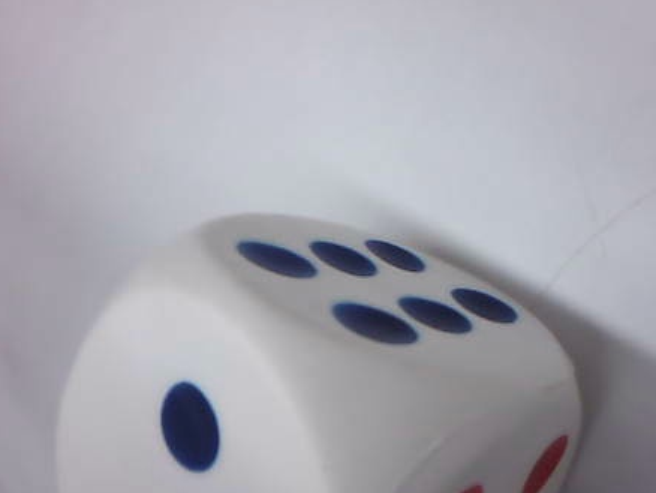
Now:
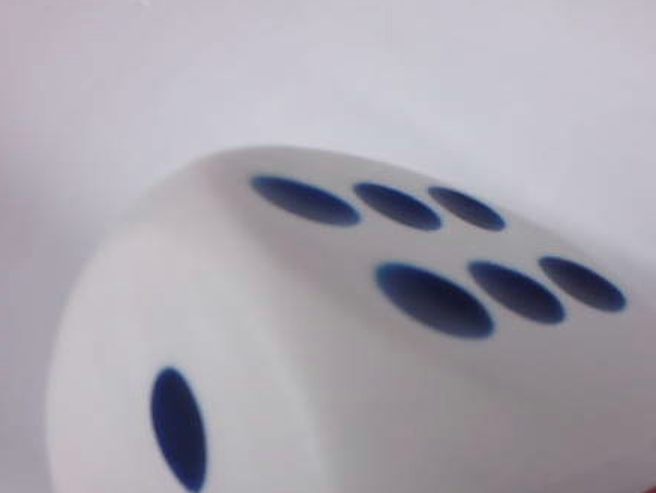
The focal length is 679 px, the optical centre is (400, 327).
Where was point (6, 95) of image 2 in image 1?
[52, 112]
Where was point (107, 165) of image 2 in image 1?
[143, 172]
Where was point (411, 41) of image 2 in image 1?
out of view
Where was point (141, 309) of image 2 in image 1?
moved
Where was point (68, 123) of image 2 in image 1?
[105, 132]
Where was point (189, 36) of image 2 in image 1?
[202, 1]
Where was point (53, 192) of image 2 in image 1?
[101, 211]
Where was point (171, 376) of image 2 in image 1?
on the gripper
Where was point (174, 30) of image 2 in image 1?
out of view
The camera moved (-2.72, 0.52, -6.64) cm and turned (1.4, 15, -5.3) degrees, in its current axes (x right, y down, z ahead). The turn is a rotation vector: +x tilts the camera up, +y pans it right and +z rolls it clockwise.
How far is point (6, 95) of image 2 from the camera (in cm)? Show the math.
Match in image 1: (52, 112)
Lens distortion: small
Corrected for the turn = (52, 112) rotated by (-1.4, -15, 5.3) degrees = (-182, 45)
Shift in x = -182 - 6 = -188 px
Pixels from centre = -182 - 400 = -582 px
Depth = (focal length * move right - pixels from centre * move ahead) / shift = (679 * (-2.72) - (-582) * (-6.64)) / (-188) = (-1846.88 - 3864.48) / (-188) = -5711.36 / (-188) = 30.4 cm
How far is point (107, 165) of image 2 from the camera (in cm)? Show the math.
Match in image 1: (143, 172)
Lens distortion: small
Corrected for the turn = (143, 172) rotated by (-1.4, -15, 5.3) degrees = (-67, 133)
Shift in x = -67 - 107 = -174 px
Pixels from centre = -67 - 400 = -467 px
Depth = (focal length * move right - pixels from centre * move ahead) / shift = (679 * (-2.72) - (-467) * (-6.64)) / (-174) = (-1846.88 - 3100.88) / (-174) = -4947.76 / (-174) = 28.4 cm
